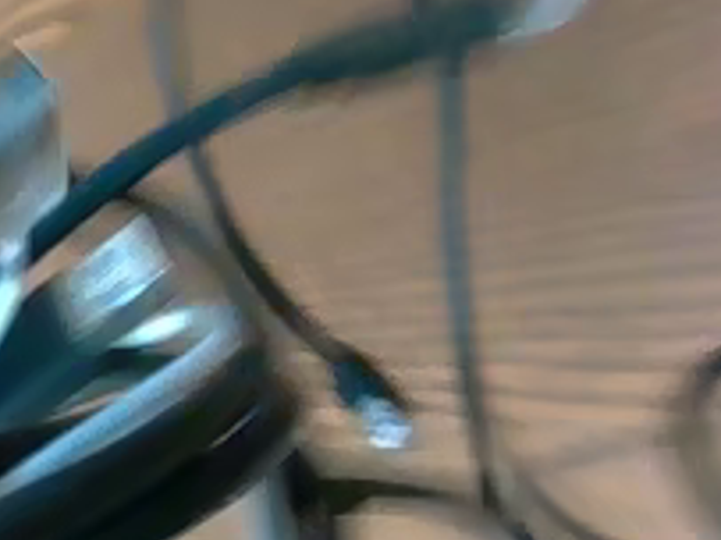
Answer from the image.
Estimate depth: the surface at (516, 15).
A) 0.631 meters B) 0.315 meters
B
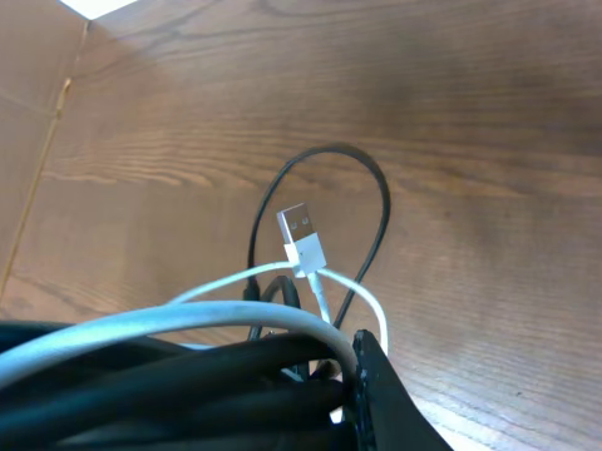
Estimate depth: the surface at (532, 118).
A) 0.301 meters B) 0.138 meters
A
